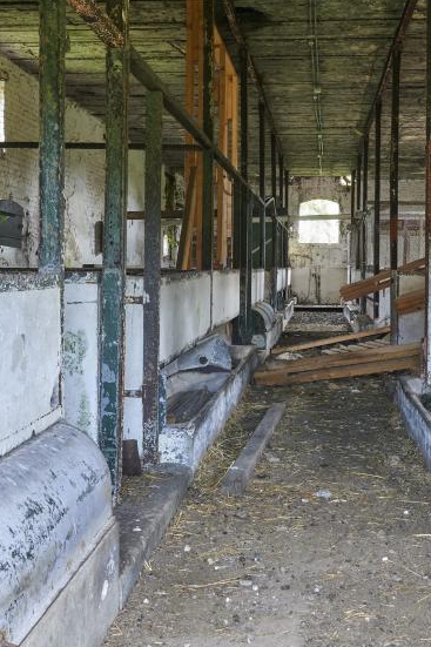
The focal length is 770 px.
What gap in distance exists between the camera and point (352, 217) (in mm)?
18441

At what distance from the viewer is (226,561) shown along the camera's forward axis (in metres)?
3.36

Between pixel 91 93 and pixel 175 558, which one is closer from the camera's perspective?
pixel 175 558

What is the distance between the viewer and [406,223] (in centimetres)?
1927

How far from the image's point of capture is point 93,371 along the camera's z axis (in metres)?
3.41

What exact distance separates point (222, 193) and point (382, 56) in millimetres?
3767

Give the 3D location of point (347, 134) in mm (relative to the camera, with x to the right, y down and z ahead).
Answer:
(3010, -4324, 17118)

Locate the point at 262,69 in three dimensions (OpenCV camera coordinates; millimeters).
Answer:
(734, -3974, 11670)

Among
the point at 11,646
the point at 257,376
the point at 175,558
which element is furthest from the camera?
the point at 257,376

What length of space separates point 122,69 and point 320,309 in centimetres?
1750

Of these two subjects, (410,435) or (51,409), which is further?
(410,435)

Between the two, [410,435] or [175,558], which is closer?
[175,558]

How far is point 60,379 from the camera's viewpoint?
269 cm

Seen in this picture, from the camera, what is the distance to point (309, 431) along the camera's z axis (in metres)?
5.94

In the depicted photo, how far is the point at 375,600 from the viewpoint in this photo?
2.98 m

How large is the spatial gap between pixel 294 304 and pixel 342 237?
6.69 meters

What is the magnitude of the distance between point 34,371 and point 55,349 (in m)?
0.22

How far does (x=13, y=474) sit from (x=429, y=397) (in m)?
4.45

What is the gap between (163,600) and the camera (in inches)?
117

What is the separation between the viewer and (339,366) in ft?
24.4

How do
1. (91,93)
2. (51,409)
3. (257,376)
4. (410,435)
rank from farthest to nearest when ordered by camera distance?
(91,93) → (257,376) → (410,435) → (51,409)

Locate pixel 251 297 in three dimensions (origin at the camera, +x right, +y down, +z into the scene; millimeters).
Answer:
(419, -304, 8782)

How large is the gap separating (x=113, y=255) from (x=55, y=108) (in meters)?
0.95
